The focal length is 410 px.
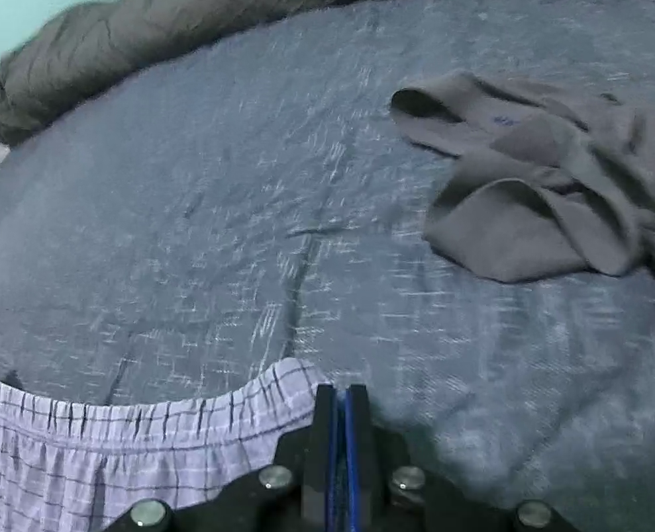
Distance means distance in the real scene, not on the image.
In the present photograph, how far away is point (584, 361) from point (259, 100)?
1.281ft

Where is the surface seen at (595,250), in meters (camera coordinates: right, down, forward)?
(0.123, -0.009, 0.159)

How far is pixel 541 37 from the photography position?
34.1cm

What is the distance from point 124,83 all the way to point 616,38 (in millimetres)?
819

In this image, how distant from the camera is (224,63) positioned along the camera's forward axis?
0.540 meters

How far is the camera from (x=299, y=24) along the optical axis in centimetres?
54.8

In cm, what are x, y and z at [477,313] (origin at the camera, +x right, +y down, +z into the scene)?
(6.7, 2.1, 17.4)

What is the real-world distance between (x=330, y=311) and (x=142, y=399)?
0.116 metres

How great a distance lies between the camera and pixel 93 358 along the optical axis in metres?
0.237

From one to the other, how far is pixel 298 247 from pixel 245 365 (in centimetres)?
7.8

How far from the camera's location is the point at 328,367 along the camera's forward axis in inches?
7.15

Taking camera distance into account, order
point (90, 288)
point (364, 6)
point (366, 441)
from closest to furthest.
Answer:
point (366, 441), point (90, 288), point (364, 6)

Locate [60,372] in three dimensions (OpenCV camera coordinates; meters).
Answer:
(-0.192, 0.073, 0.240)

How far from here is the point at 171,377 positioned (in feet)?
0.677

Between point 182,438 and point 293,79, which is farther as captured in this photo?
point 293,79

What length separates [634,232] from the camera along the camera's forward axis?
5.36 inches

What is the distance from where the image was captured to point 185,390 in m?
0.198

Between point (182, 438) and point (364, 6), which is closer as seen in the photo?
point (182, 438)

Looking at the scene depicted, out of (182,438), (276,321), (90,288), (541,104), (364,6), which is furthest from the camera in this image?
(364,6)

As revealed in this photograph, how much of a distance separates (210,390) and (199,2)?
2.186 ft

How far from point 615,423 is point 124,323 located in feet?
0.918

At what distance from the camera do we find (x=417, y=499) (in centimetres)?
7.1

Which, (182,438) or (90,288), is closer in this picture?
(182,438)
